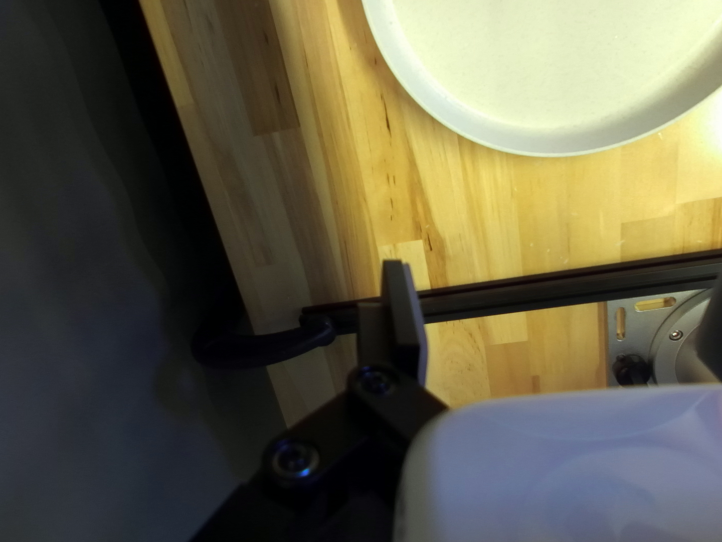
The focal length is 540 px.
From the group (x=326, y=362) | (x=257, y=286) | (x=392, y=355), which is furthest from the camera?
(x=326, y=362)

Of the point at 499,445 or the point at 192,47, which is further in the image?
the point at 192,47

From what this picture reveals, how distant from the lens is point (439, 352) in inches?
17.80

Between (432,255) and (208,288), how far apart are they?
0.265 m

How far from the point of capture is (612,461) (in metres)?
0.070

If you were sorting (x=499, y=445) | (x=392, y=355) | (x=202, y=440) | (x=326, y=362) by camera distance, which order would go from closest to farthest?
(x=499, y=445) → (x=392, y=355) → (x=326, y=362) → (x=202, y=440)

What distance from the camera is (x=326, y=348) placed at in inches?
18.13

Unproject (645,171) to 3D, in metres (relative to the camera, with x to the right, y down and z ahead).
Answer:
(0.193, -0.067, 0.373)

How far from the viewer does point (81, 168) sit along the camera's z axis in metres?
0.414

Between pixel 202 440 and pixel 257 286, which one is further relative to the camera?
pixel 202 440

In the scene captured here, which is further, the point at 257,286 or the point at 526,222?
the point at 257,286

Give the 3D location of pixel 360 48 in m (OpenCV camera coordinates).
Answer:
(-0.001, -0.144, 0.352)

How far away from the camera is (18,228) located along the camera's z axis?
0.348 meters

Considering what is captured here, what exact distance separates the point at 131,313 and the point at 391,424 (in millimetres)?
404

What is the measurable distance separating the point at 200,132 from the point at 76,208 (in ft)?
0.381

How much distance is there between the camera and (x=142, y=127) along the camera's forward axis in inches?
19.38

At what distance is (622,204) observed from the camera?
1.262 feet

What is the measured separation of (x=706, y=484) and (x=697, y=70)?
0.349 m

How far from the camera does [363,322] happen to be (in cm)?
12.8

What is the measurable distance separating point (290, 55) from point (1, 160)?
20.2 cm

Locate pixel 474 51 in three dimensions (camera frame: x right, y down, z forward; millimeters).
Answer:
(71, -138, 345)

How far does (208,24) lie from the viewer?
35.1 cm

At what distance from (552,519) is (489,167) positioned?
1.115 ft
